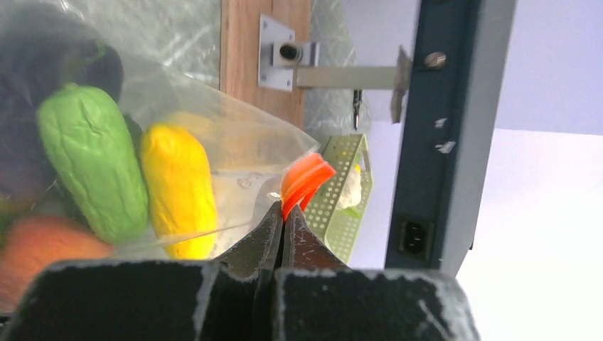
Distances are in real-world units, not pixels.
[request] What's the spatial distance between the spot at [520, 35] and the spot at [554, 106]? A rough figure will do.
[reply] 262 millimeters
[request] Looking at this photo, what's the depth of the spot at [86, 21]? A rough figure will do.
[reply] 255 millimeters
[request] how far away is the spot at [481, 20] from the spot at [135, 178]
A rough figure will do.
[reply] 258 millimeters
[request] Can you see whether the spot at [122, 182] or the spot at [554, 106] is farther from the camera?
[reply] the spot at [554, 106]
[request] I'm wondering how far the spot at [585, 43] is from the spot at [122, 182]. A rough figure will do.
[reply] 848 millimeters
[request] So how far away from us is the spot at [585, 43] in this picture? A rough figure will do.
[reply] 613 millimeters
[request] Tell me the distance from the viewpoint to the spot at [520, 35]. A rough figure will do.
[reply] 641 millimeters
